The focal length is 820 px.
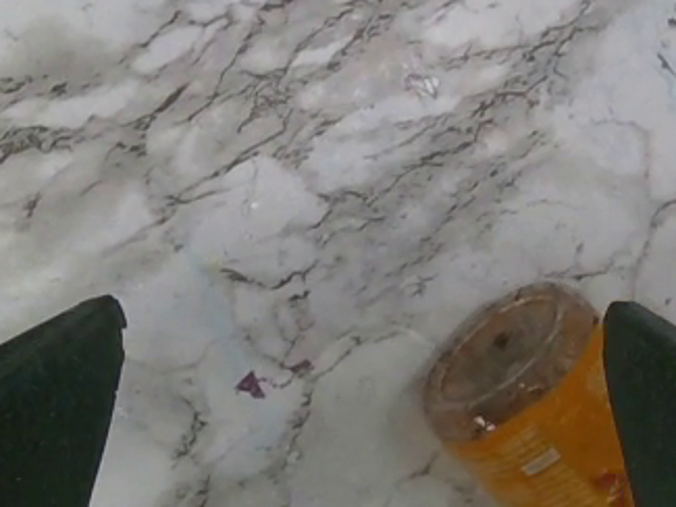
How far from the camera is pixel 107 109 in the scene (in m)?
0.253

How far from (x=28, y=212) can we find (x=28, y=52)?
1.89 inches

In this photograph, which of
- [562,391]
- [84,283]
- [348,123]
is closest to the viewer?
[562,391]

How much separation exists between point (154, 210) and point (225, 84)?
4.6cm

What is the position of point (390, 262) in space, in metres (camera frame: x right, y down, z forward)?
(0.018, 0.003, 0.273)

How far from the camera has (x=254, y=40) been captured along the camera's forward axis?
26.4 cm

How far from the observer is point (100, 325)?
0.143m

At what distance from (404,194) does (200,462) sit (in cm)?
10.8

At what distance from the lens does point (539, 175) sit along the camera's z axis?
0.287 metres

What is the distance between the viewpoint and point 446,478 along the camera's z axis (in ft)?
0.905

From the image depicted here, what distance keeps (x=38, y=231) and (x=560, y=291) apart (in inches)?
6.19

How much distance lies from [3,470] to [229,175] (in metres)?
0.162

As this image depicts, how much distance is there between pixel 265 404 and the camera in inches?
10.34

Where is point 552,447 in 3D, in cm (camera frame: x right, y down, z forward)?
(5.8, 5.3, 22.0)

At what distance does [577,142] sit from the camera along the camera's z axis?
0.291 m

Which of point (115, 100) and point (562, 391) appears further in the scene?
point (115, 100)

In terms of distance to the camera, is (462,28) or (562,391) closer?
(562,391)

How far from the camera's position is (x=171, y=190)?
0.257 metres

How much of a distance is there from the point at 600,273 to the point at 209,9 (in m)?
0.164

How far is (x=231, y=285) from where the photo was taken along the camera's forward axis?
261mm

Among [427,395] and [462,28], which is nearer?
[427,395]

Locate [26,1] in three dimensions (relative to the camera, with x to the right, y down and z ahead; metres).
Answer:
(-0.094, -0.076, 0.248)

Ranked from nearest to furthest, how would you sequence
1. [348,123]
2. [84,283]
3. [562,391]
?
1. [562,391]
2. [84,283]
3. [348,123]
